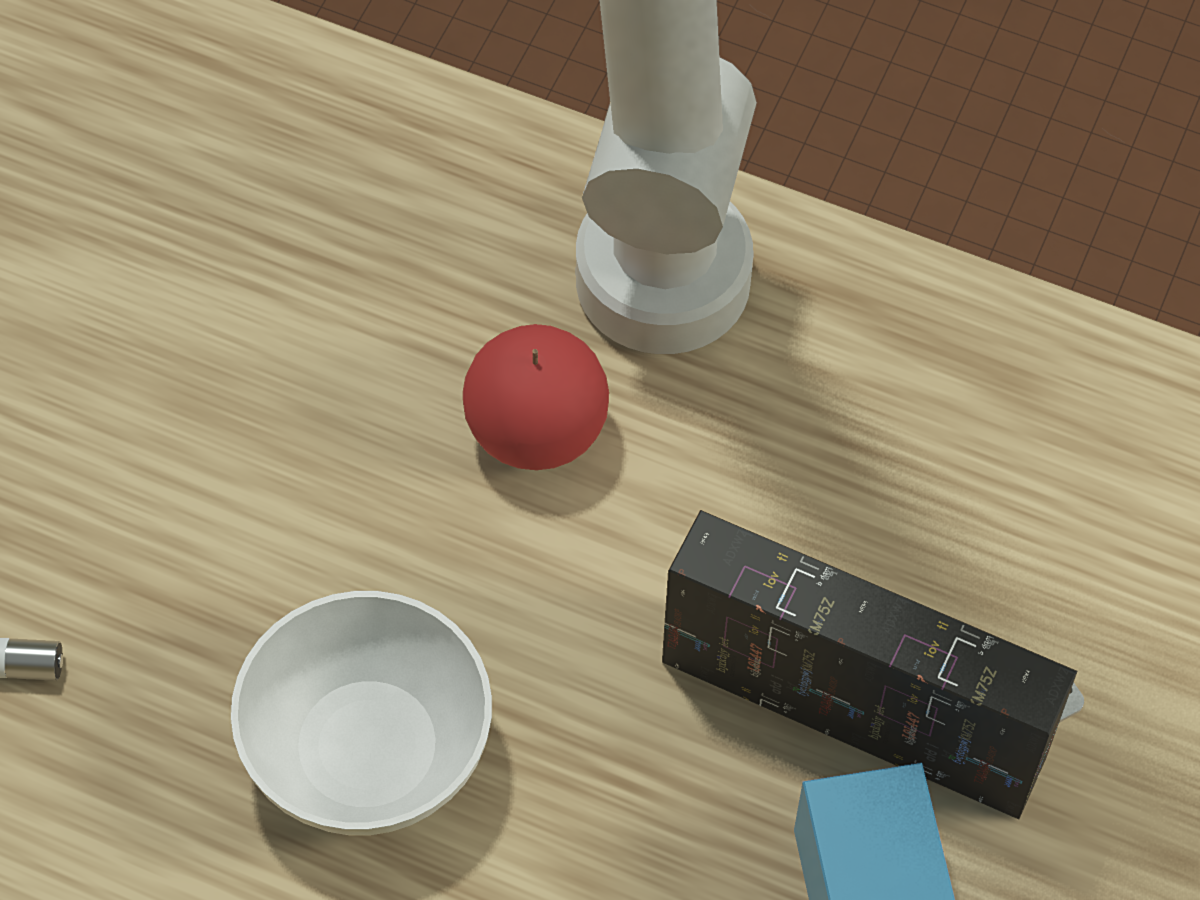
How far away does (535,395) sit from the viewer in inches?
53.17

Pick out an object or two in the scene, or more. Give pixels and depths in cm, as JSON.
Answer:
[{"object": "battery", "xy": [30, 659], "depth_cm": 133.1}]

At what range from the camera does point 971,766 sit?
129.2 centimetres

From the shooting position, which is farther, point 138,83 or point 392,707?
point 138,83

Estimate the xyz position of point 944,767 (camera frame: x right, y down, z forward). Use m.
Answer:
(0.154, 0.142, 1.306)

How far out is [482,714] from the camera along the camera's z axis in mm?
1300

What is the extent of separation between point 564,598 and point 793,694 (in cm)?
12.3

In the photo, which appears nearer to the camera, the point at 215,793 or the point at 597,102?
the point at 215,793

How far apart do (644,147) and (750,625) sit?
0.220 meters

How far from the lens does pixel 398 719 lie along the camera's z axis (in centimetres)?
133.3

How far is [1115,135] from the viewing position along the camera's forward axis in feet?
8.590

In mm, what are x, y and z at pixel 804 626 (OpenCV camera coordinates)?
(88, 76, 1257)

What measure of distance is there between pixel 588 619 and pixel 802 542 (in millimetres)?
109

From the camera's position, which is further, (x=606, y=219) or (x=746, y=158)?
(x=746, y=158)

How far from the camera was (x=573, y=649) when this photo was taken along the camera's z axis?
135.5 cm

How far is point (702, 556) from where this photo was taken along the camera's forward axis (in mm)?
1273

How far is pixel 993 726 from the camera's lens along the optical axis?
1250 mm

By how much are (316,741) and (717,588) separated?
0.203 meters
